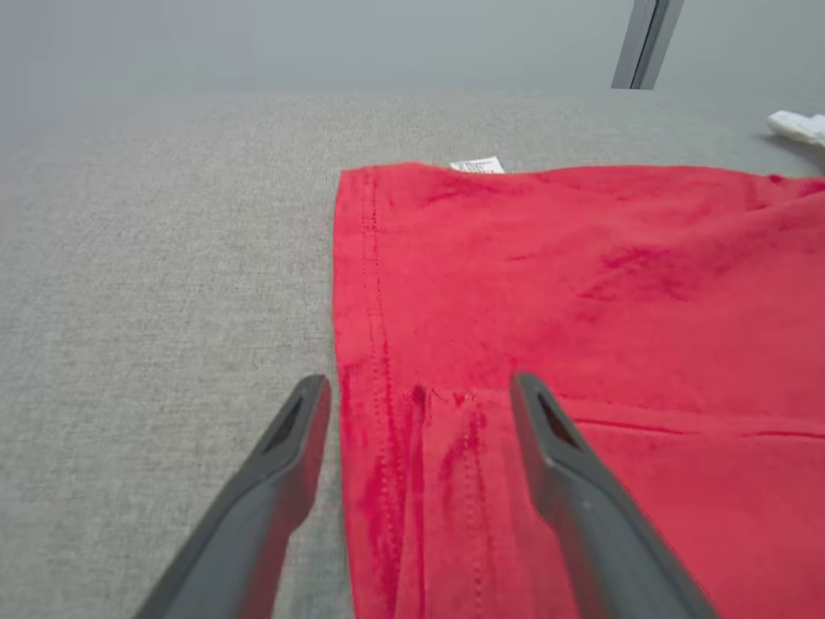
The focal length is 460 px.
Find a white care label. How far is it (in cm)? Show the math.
Location: (488, 165)
Edges: (450, 164), (500, 164)
Apparent size = 500 − 450 = 50 px
Actual size ≈ 2.6 cm
Distance from the camera = focal length × actual size ÷ apparent size = 460 × 2.6 ÷ 50 = 23.9 cm
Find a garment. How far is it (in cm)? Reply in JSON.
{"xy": [764, 323], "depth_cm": 16.7}
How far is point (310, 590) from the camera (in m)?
0.111
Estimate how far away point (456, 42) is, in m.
0.577
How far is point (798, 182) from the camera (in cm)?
21.9
